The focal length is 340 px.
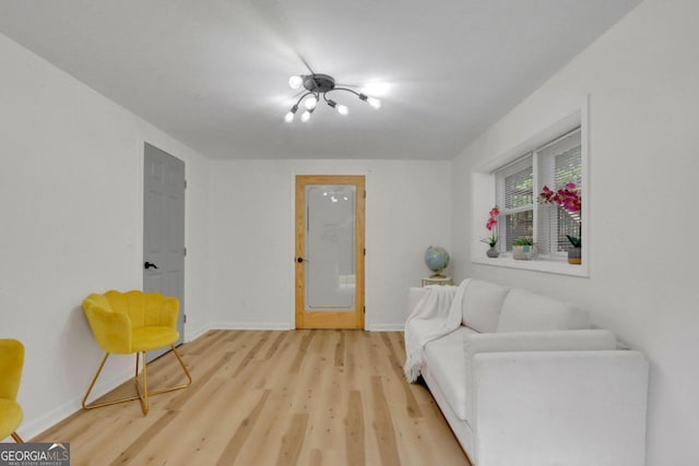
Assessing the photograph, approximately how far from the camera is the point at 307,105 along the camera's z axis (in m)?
2.39

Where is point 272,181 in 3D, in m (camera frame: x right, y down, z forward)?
(-1.04, -0.70, 4.66)

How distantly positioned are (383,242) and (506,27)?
10.2 feet

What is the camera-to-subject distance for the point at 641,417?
1565 mm

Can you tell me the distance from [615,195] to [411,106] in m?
1.62

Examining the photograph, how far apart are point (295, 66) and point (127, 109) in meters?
1.73

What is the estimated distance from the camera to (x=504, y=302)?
251cm

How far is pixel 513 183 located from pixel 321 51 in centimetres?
243

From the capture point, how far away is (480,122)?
10.6 feet

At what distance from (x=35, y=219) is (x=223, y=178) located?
267 cm

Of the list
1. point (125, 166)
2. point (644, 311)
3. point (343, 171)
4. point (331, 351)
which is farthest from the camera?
point (343, 171)

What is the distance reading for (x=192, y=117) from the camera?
3121mm

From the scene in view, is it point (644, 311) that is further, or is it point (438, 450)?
point (438, 450)

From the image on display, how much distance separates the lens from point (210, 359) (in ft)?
11.3

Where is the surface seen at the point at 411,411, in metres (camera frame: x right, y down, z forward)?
(0.43, 1.24, 2.38)

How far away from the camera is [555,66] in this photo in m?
2.21

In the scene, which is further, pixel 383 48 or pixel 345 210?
pixel 345 210

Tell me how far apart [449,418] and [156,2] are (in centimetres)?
271

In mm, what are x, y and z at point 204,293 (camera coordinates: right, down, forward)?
(-1897, 788, 4508)

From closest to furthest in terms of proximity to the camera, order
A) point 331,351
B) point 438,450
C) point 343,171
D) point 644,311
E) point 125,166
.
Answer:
1. point 644,311
2. point 438,450
3. point 125,166
4. point 331,351
5. point 343,171

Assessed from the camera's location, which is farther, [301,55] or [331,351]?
[331,351]

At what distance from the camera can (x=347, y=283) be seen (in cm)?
468

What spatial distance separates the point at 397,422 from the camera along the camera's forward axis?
7.35 ft
